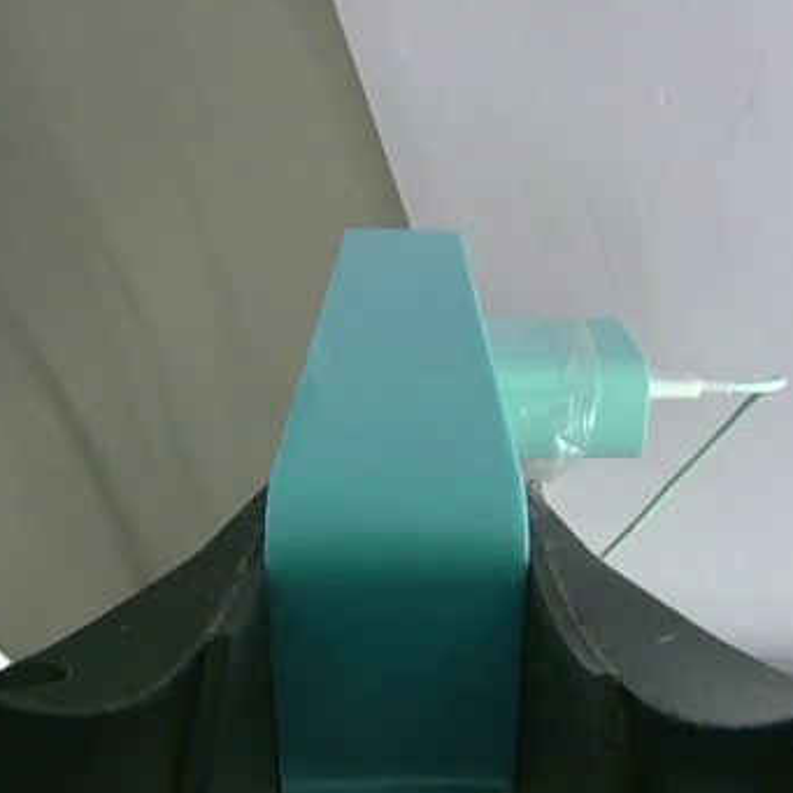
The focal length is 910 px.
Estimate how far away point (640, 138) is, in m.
0.577
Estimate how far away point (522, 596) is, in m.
0.108
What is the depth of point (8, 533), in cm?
33.2
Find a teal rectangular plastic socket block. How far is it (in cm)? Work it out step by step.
Location: (398, 489)
Edge pixels: (268, 516), (526, 516)
Span in the image = 526 − 268 = 258 px
Actual span ≈ 3.0 cm
Distance from the camera = focal length × actual span / span in the image = 910 × 3.0 / 258 = 10.6 cm
